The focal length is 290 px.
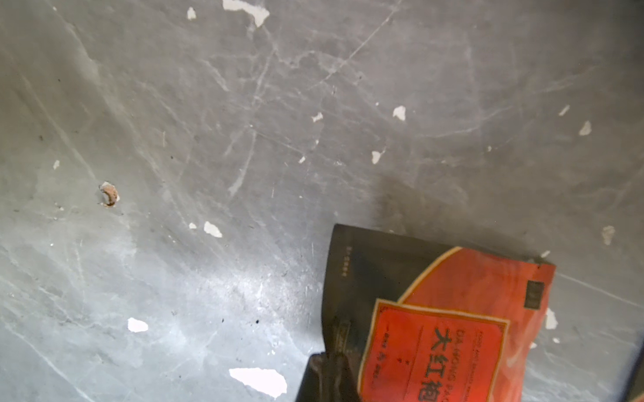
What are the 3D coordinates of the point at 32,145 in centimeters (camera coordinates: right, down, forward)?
(-13.3, -2.4, 13.4)

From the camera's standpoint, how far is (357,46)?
111 mm

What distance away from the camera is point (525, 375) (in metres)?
0.115

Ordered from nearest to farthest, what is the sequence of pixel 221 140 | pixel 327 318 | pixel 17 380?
pixel 327 318
pixel 221 140
pixel 17 380

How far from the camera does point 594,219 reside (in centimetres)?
10.6

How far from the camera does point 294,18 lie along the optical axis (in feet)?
0.370

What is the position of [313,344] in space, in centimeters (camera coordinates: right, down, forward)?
(-0.4, 5.8, 12.6)

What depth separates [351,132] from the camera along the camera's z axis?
4.50 inches

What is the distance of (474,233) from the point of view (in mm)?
112

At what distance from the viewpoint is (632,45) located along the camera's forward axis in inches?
3.89

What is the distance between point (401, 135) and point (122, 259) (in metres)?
0.133

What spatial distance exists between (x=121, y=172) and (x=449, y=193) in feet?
0.454

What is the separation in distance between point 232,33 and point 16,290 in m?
0.158

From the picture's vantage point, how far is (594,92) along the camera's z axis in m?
0.102

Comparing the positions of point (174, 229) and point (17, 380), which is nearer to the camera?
point (174, 229)

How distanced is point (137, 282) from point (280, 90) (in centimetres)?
10.4

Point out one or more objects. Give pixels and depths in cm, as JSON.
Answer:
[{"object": "red tea bag", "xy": [438, 347], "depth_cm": 9.5}]

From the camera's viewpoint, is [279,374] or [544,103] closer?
[544,103]
